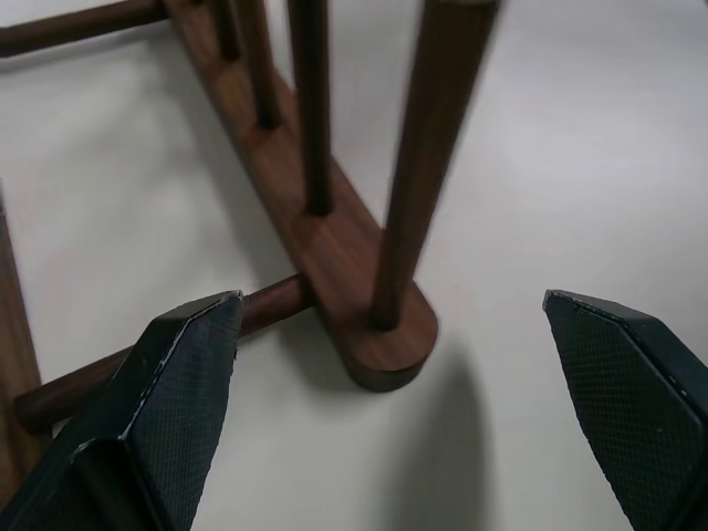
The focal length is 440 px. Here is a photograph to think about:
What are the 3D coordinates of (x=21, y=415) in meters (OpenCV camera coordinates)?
(-0.077, 0.034, 0.099)

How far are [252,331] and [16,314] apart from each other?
2.54 inches

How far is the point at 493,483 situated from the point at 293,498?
1.82 inches

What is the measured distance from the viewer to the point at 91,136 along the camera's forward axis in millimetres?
154

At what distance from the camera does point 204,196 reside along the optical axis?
14.3 centimetres

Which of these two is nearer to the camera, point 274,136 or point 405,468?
point 405,468

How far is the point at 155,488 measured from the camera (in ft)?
0.20

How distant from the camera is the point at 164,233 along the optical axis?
13.4 centimetres

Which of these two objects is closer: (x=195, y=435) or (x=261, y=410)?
(x=195, y=435)

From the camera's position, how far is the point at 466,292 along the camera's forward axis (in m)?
0.13

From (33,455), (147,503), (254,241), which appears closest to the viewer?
(147,503)

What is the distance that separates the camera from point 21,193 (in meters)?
0.14

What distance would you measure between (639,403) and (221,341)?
0.245 feet

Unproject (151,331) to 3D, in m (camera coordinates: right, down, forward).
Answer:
(-0.034, 0.011, 0.073)

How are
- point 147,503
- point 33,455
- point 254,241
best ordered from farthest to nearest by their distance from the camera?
point 254,241, point 33,455, point 147,503

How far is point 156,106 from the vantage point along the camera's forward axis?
164 mm

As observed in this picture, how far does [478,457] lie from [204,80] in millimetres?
150

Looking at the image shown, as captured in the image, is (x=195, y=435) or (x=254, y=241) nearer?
(x=195, y=435)

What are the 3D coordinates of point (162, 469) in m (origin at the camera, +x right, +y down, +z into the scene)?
(-0.028, 0.029, 0.062)

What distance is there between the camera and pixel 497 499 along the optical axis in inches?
3.89

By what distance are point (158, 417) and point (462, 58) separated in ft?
0.20

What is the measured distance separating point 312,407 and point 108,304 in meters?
0.07

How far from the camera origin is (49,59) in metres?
0.17
